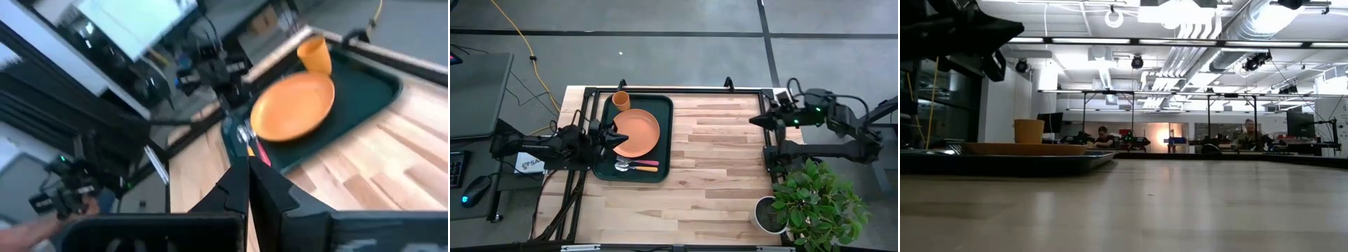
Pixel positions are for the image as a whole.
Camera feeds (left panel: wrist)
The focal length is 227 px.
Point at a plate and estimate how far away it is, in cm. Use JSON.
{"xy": [292, 105], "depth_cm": 66.0}
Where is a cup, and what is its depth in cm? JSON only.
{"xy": [313, 54], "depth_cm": 60.7}
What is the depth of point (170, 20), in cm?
265.7
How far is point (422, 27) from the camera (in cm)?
167.0
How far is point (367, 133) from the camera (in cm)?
47.9
